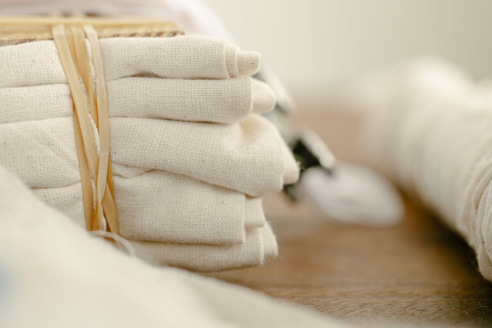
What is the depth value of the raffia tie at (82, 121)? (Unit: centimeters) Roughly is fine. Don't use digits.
Twenty-eight centimetres
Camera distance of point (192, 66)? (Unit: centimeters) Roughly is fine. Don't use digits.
Twenty-eight centimetres
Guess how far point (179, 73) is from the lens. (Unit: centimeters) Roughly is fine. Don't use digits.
Twenty-eight centimetres
